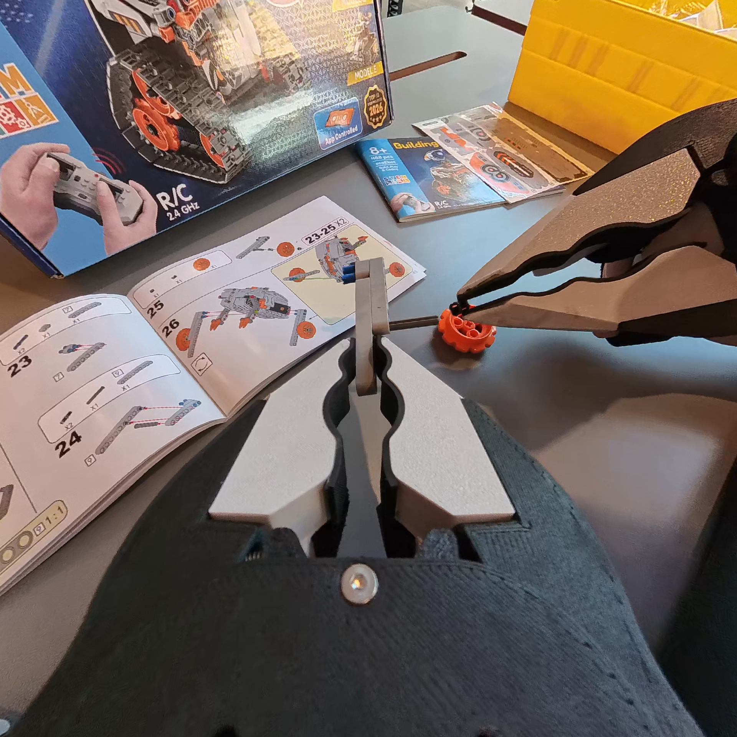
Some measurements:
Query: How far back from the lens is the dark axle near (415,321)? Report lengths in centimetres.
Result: Approximately 15.9 centimetres.
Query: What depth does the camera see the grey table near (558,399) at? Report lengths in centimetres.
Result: Roughly 20.5 centimetres from the viewpoint.
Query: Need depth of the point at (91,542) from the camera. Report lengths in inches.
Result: The depth is 5.9 inches.
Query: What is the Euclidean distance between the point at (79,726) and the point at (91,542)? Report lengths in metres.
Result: It's about 0.155 metres.
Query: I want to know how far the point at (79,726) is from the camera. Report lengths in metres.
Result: 0.038 metres, roughly.
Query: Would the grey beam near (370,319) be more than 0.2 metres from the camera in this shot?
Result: no
